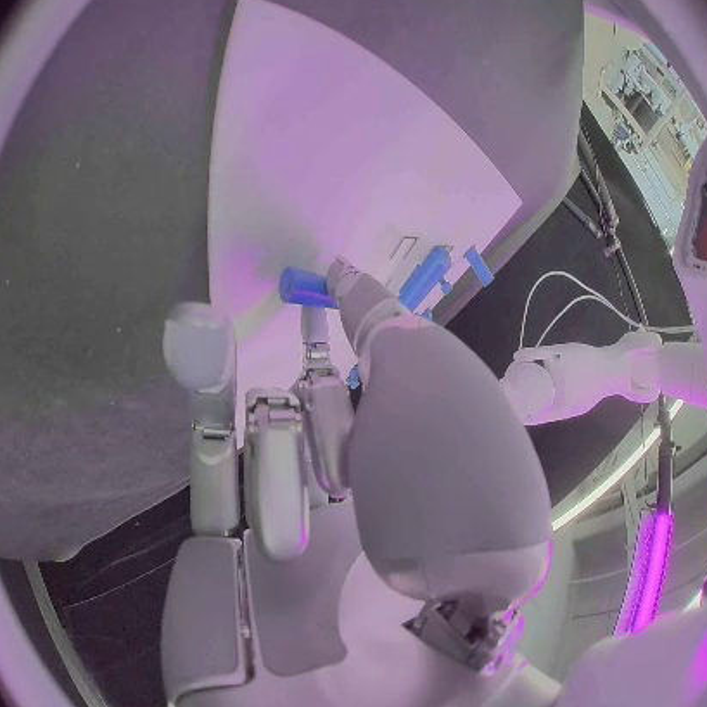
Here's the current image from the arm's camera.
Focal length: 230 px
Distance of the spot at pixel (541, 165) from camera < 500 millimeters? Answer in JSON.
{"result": true}
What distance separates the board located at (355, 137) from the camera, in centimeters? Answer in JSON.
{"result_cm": 8.1}
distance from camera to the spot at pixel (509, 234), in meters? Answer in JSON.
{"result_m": 0.376}
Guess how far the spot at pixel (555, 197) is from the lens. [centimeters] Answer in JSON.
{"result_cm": 39.9}
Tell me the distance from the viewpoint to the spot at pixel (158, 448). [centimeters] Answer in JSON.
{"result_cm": 17.4}
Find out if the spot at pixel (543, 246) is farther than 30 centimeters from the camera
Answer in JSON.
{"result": true}
